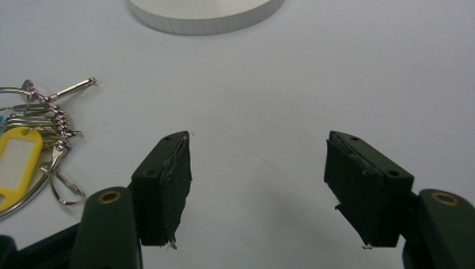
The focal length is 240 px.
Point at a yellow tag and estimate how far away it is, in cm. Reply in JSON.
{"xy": [21, 140], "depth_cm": 14.2}
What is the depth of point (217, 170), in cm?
14.5
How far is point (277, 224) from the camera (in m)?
0.13
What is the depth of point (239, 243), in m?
0.12
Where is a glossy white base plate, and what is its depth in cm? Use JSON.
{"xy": [180, 17], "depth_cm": 21.0}
